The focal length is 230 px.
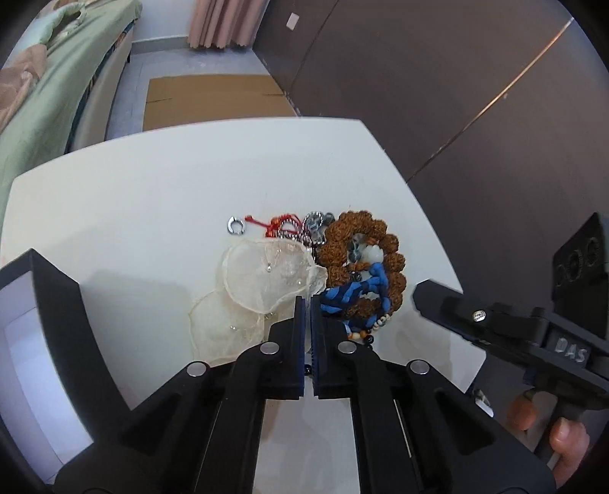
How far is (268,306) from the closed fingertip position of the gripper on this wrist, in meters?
0.022

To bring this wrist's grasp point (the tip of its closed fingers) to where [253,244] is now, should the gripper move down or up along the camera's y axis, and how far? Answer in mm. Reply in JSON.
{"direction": "up", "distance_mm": 35}

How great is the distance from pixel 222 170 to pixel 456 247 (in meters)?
0.602

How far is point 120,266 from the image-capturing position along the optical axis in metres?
0.117

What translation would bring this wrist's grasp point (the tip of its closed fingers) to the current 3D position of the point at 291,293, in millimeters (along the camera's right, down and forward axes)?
(-7, -6, 5)

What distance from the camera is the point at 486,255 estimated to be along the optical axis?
1.520ft

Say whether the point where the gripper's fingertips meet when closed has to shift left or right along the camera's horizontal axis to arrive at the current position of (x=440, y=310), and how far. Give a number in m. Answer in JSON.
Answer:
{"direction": "right", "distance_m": 0.070}

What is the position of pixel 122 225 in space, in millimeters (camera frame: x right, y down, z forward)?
(-127, -13, 127)

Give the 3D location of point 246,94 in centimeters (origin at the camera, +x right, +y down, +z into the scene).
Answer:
(-27.8, -71.2, 92.2)

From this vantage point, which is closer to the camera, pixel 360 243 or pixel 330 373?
pixel 330 373

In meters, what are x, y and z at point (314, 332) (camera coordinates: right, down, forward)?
(0.004, 0.036, 0.091)

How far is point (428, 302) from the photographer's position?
0.354 ft

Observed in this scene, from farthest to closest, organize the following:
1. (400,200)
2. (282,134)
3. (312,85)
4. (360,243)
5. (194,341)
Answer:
(312,85) > (400,200) > (282,134) > (360,243) > (194,341)

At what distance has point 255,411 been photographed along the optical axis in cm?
5.0

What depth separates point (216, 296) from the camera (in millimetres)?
138

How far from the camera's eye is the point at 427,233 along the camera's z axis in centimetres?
24.3

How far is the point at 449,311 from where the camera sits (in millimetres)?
98

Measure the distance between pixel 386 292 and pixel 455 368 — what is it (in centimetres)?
14.5

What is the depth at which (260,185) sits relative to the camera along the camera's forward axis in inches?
7.27

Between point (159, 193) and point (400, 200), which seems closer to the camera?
point (159, 193)

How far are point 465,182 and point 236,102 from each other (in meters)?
0.936

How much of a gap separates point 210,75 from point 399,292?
1290mm

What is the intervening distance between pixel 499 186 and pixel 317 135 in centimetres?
47.1

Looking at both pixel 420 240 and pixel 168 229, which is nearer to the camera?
pixel 168 229

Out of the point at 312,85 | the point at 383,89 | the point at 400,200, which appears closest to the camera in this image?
the point at 400,200

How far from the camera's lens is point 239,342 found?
0.132m

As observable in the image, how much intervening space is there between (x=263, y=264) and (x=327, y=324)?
0.066 m
